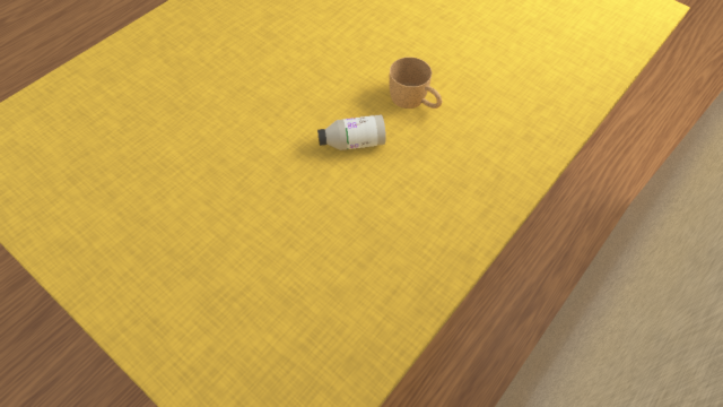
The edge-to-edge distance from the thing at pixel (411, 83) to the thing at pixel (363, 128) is 2.5 inches.
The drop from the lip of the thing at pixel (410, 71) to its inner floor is 2.4 inches.
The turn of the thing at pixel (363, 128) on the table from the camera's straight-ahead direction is 78°.
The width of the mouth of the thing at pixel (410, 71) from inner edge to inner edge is 3.1 inches.
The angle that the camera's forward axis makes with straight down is 33°.
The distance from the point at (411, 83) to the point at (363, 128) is 7.8 inches.
